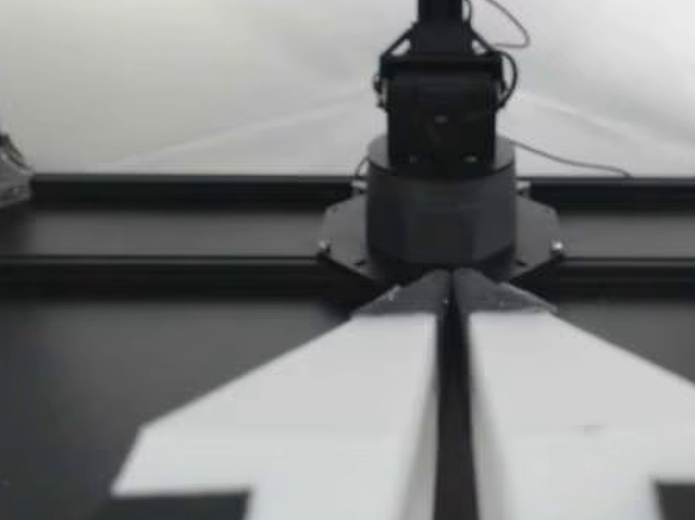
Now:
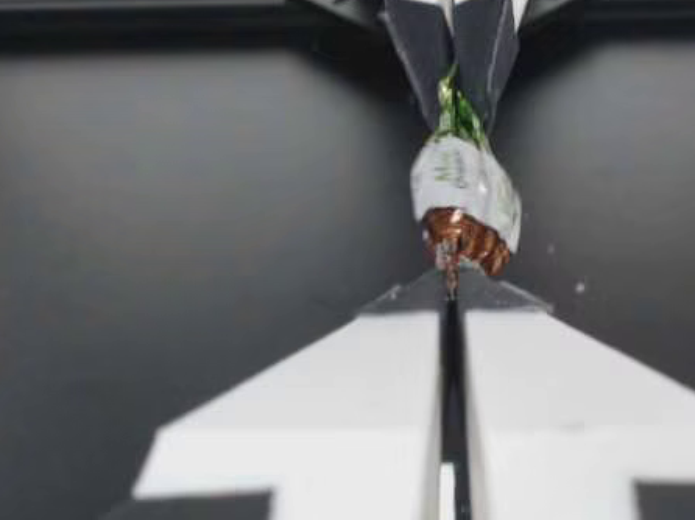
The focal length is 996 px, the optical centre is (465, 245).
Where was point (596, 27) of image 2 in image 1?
[556, 288]
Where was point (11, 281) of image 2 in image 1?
[106, 467]
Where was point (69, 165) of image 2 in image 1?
[148, 383]
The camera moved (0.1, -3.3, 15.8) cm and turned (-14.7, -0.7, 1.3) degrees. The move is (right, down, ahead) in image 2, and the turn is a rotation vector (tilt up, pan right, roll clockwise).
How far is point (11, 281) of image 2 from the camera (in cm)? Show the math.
Same point in image 1: (106, 467)
Lens distortion: small
Without the rotation = (106, 467) rotated by (14.7, 0.7, -1.3) degrees = (130, 215)
Shift in x = 130 - 11 = 119 px
Pixels from centre = 130 - 465 = -335 px
Depth = (focal length * move right - pixels from centre * move ahead) / shift = (996 * 0.1 - (-335) * 15.8) / 119 = (99.6 - (-5293)) / 119 = 5392.6 / 119 = 45.3 cm
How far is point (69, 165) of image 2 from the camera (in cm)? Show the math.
Same point in image 1: (148, 383)
Lens distortion: small
Without the rotation = (148, 383) rotated by (14.7, 0.7, -1.3) degrees = (163, 133)
Shift in x = 163 - 69 = 94 px
Pixels from centre = 163 - 465 = -302 px
Depth = (focal length * move right - pixels from centre * move ahead) / shift = (996 * 0.1 - (-302) * 15.8) / 94 = (99.6 - (-4771.6)) / 94 = 4871.2 / 94 = 51.8 cm
